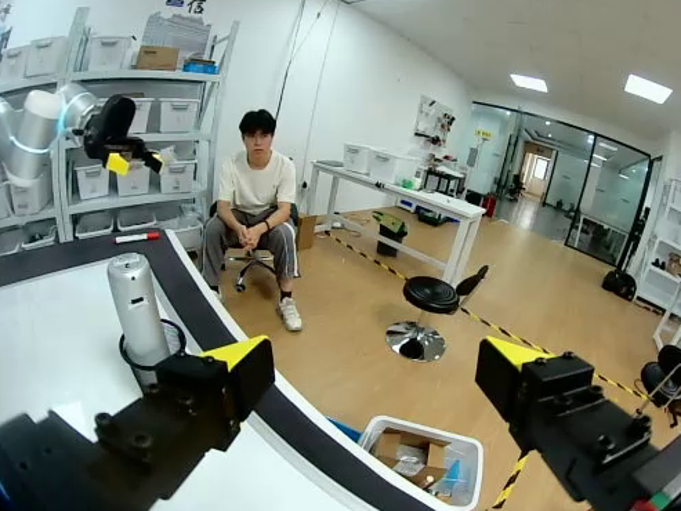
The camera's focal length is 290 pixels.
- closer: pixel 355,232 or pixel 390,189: pixel 390,189
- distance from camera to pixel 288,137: 2.90 m
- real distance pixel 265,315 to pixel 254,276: 0.49 m
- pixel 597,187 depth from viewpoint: 4.02 m
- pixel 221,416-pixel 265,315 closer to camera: pixel 221,416
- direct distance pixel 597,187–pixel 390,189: 5.16 m
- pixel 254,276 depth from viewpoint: 2.19 m
